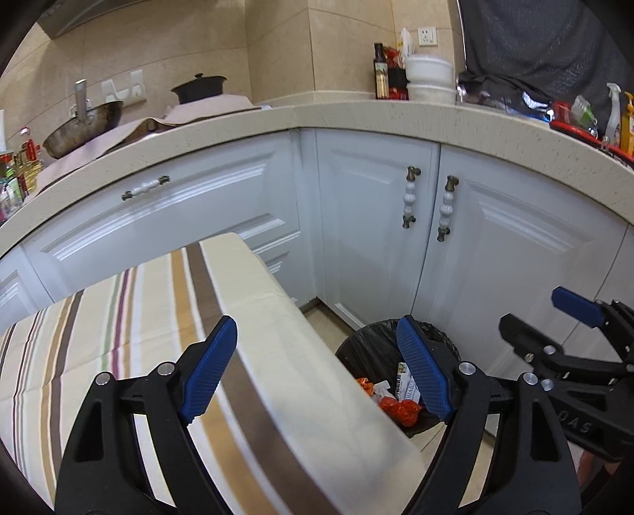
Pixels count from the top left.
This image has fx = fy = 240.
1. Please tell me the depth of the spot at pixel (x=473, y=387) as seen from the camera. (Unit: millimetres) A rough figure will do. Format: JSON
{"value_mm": 60}
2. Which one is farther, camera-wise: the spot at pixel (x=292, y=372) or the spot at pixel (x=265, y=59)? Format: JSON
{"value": "spot at pixel (x=265, y=59)"}
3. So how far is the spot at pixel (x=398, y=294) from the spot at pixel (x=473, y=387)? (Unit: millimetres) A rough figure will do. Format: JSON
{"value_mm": 523}
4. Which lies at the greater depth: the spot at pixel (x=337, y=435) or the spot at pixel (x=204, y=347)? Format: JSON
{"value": "spot at pixel (x=337, y=435)"}
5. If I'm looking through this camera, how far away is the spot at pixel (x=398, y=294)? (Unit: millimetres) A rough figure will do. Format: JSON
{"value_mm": 561}
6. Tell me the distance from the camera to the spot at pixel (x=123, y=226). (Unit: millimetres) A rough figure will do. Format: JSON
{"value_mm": 419}
